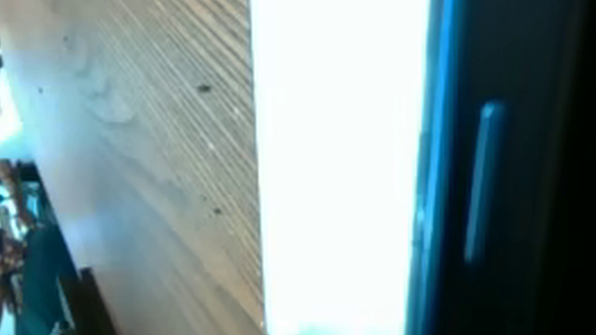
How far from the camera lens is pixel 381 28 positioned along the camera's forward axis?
6.6 centimetres

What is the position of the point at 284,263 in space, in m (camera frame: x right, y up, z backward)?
(-0.002, -0.014, -0.110)

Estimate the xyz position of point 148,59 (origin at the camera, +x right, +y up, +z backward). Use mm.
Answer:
(-41, 30, -208)

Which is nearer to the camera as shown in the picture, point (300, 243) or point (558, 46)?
point (558, 46)

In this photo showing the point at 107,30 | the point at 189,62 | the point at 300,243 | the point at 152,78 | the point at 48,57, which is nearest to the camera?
the point at 300,243

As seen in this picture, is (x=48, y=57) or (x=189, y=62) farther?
(x=48, y=57)

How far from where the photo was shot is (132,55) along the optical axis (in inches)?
8.86

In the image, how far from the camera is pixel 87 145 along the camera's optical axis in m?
0.37

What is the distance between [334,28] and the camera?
0.258ft

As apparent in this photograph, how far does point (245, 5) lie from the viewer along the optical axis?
0.431 feet

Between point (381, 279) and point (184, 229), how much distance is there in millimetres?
153

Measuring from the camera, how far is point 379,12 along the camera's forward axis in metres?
0.07

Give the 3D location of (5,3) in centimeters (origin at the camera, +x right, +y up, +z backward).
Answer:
(-23.9, 13.6, -62.7)

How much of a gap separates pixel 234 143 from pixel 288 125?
5.4 cm

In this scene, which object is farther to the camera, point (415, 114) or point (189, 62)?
point (189, 62)

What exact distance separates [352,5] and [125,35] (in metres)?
0.17

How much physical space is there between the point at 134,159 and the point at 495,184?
0.22 meters

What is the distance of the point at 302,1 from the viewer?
89 mm

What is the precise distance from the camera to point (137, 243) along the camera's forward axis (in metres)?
0.30

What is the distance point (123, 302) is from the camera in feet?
1.28

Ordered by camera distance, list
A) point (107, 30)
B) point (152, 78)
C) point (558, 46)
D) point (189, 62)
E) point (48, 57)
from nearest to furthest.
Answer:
point (558, 46)
point (189, 62)
point (152, 78)
point (107, 30)
point (48, 57)

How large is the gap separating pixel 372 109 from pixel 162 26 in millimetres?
127

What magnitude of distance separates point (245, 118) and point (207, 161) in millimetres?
36
